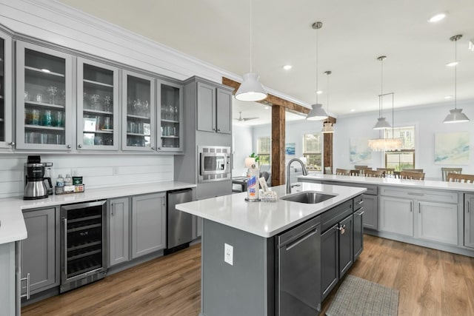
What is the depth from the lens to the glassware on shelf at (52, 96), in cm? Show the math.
Opposite edges: (52, 86), (51, 104)
Actual size across the line of sight ~ 19.0 cm
Size in the image = sqrt((52 - 51)**2 + (104 - 86)**2) = 18 px
Focal length ~ 230 px
Distance from the camera = focal length * actual size / size in the image = 230 * 19.0 / 18 = 242.8 cm
